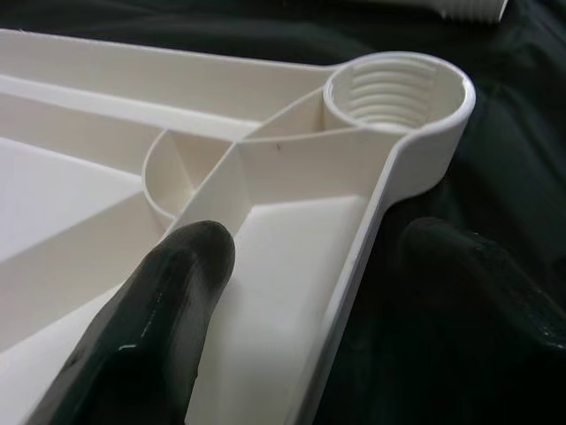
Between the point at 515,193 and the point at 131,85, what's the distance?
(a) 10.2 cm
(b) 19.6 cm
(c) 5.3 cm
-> b
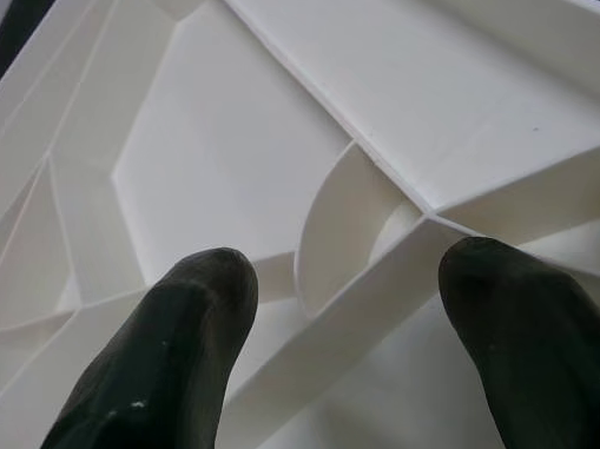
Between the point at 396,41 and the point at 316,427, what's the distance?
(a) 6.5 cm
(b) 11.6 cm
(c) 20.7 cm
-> b
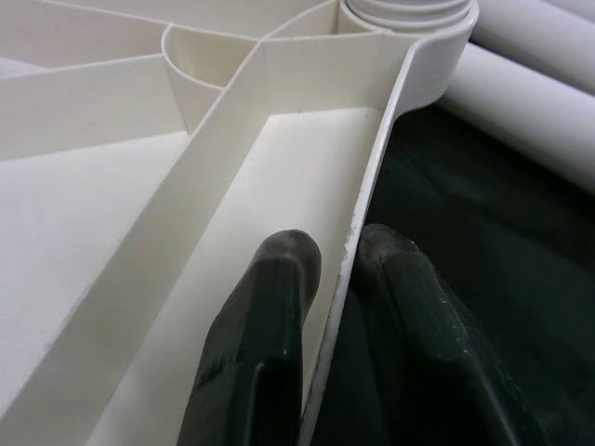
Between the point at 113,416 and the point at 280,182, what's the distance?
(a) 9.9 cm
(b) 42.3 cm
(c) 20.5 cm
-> a
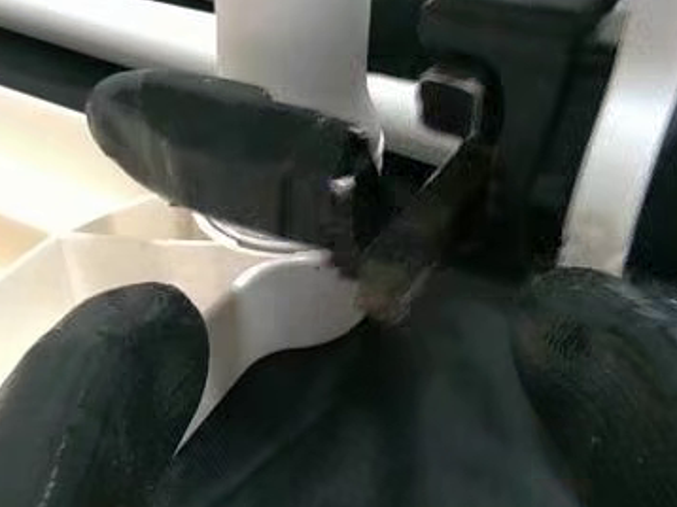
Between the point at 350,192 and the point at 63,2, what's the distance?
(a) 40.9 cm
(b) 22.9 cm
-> b
